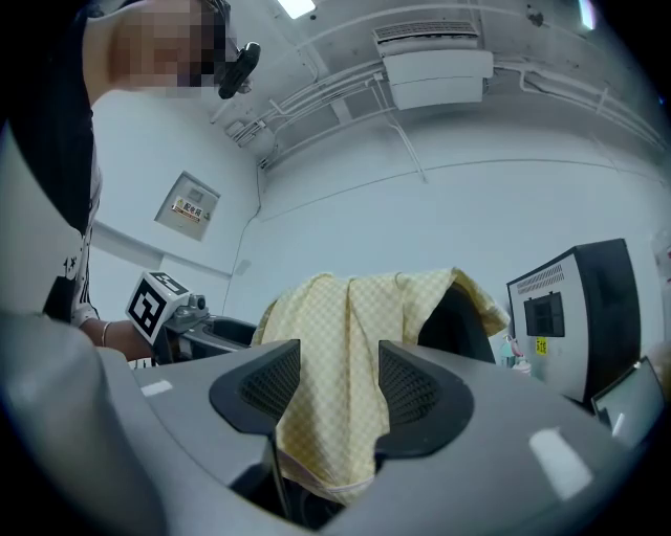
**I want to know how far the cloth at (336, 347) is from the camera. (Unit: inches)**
4.3 in

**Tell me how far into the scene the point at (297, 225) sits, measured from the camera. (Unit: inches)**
53.5 in

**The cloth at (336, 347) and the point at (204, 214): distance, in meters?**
1.776 m

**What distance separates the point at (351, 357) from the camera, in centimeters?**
10.6 cm

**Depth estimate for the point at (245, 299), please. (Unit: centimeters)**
135.8 cm

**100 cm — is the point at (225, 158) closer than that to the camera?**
no

